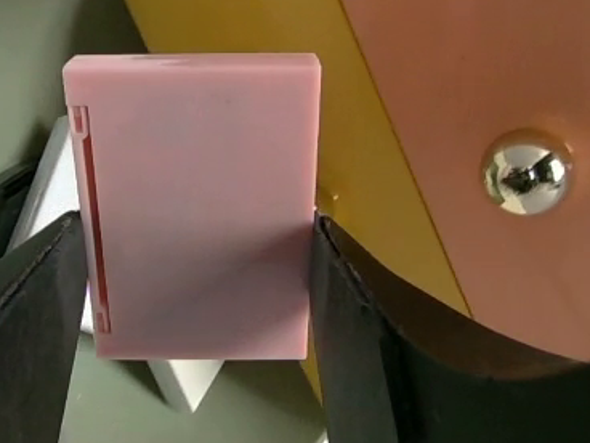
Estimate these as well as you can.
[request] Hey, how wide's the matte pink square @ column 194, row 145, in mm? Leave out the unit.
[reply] 50
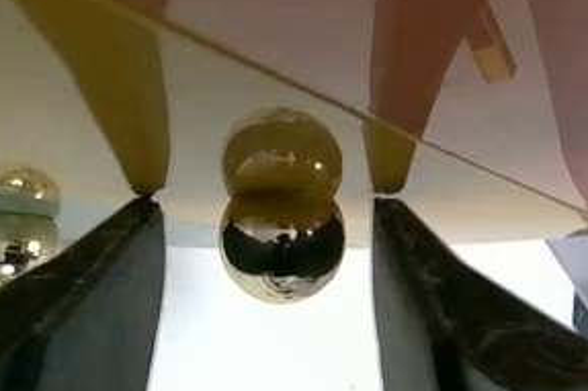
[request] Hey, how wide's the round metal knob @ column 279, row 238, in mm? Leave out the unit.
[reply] 22
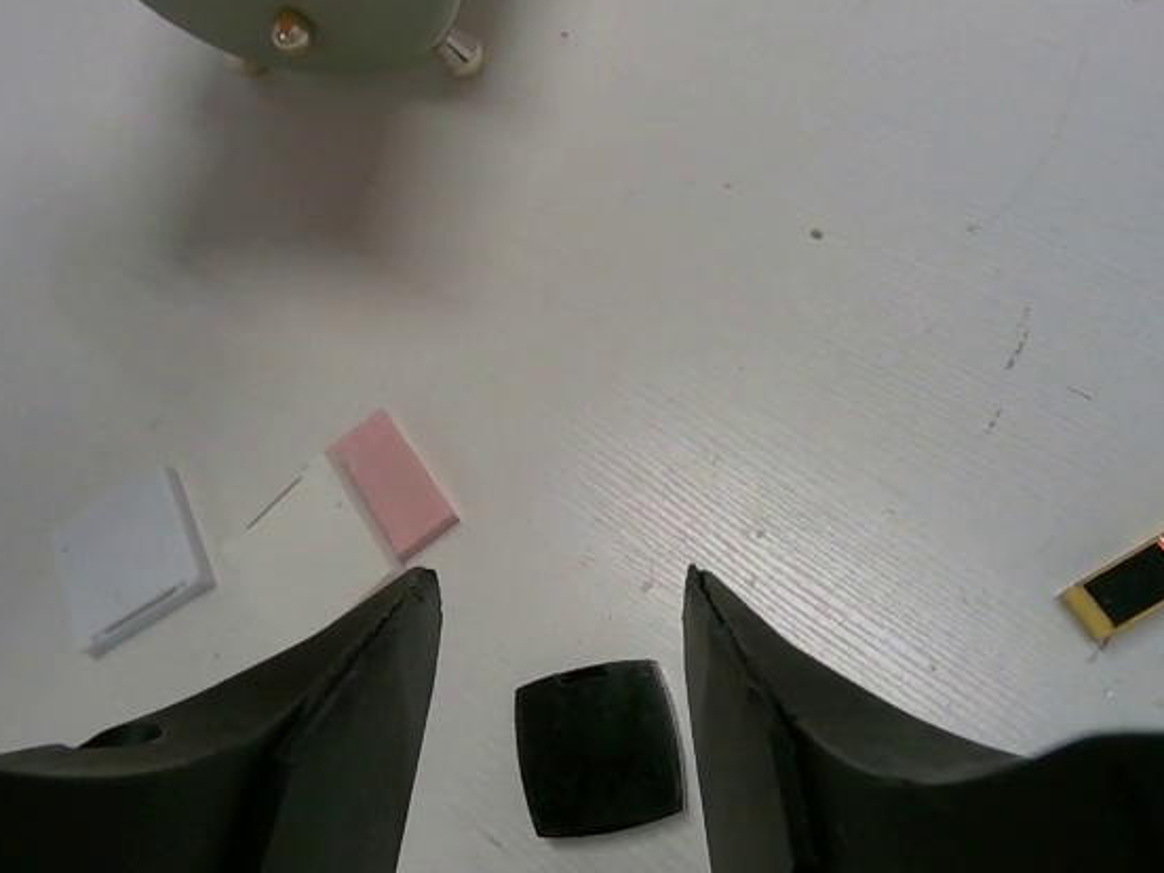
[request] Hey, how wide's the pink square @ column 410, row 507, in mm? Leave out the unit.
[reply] 34
